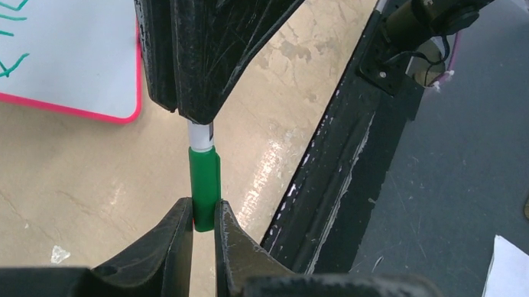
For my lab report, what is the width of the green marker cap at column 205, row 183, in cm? 1.2 centimeters
